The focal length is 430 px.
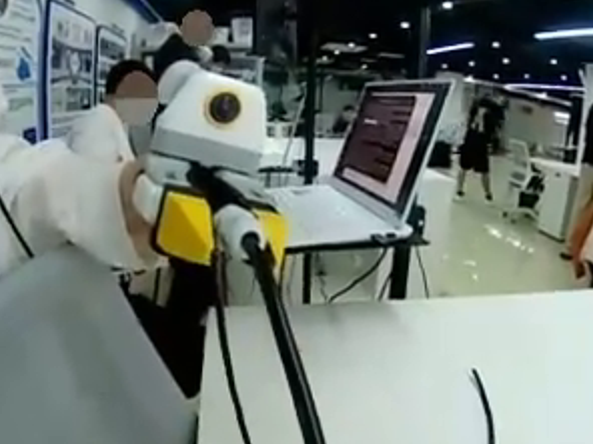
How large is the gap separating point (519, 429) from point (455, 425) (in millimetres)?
83

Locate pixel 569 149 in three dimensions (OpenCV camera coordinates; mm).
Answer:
(3397, -1063, 4496)

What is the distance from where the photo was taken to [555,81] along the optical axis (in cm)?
474.6

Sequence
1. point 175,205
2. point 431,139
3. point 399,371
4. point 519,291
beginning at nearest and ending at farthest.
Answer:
1. point 175,205
2. point 399,371
3. point 431,139
4. point 519,291

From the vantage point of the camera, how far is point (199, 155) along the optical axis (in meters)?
0.28

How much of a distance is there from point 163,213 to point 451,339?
539 mm

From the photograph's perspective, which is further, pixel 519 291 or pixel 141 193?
pixel 519 291

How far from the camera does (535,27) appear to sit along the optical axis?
14.217 feet

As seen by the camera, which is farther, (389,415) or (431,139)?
(431,139)

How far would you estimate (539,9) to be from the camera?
3841 mm

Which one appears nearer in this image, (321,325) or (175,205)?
(175,205)

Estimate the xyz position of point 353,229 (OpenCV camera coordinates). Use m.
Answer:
(0.088, 0.010, 0.654)

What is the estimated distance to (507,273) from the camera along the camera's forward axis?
2.79 metres

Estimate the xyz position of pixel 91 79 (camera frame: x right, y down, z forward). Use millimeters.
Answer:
(-1691, -1232, 3067)

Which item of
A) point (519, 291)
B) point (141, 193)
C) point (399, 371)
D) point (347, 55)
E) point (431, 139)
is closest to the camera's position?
point (141, 193)

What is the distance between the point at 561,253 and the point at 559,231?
1.218 feet

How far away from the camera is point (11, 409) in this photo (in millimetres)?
219

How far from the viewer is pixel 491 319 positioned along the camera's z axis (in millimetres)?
671

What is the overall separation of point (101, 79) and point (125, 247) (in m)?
3.58

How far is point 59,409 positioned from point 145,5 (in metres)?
5.01

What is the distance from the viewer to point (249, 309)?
699 millimetres

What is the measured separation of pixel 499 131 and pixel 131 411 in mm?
5458

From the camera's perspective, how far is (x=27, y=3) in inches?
76.31
